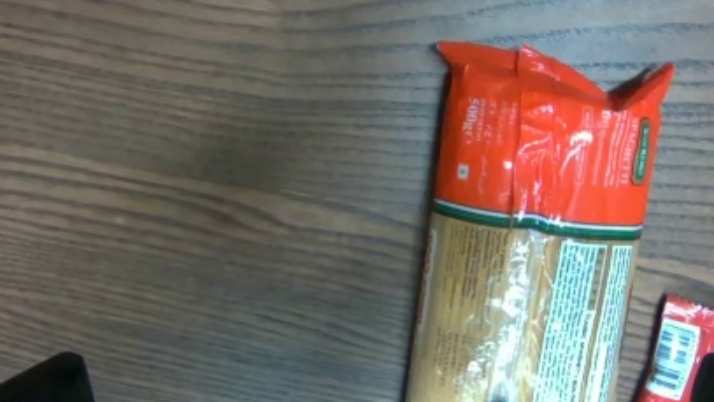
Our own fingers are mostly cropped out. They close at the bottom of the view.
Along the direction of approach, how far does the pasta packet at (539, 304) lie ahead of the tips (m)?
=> about 0.102 meters
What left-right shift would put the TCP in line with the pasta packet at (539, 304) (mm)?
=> right 59 millimeters
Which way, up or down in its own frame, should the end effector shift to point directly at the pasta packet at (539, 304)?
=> down
